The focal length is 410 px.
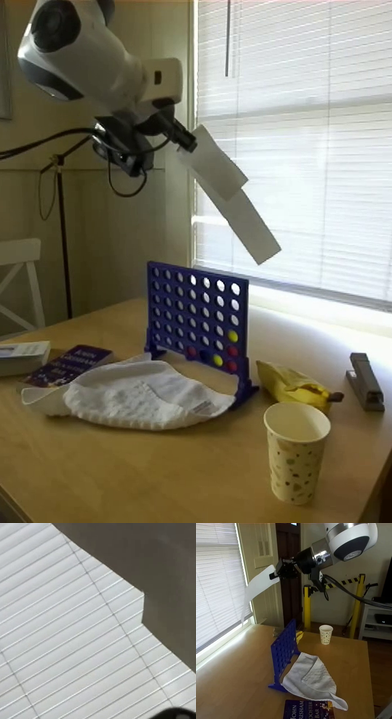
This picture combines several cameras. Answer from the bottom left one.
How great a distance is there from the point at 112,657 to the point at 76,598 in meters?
0.116

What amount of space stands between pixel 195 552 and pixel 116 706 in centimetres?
53.2

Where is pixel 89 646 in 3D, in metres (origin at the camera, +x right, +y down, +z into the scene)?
(-0.012, 0.043, 0.692)

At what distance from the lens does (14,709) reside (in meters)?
0.708

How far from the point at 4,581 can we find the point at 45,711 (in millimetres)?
227

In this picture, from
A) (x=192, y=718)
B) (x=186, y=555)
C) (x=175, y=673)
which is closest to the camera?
(x=192, y=718)

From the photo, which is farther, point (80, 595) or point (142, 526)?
point (80, 595)

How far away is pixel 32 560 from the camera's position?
72.6 cm

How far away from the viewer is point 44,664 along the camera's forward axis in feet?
2.312

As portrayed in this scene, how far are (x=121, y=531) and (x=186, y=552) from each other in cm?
3.6

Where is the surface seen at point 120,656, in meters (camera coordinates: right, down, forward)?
(0.037, 0.058, 0.681)

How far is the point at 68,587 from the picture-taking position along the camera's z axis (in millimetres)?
710

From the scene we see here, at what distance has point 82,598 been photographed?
2.307 feet

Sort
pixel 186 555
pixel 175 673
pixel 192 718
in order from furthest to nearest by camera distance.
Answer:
pixel 175 673 > pixel 186 555 > pixel 192 718

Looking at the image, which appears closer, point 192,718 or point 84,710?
point 192,718

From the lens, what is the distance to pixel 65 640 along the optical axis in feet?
2.302

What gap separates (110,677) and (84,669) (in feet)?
0.147

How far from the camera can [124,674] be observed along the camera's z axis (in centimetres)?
67.6

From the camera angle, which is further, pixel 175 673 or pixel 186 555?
pixel 175 673

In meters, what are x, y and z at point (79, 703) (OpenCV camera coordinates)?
(-0.028, 0.135, 0.686)

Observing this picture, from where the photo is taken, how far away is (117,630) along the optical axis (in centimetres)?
68.6

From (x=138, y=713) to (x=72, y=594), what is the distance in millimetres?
224

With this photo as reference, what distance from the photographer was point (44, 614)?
0.713 metres
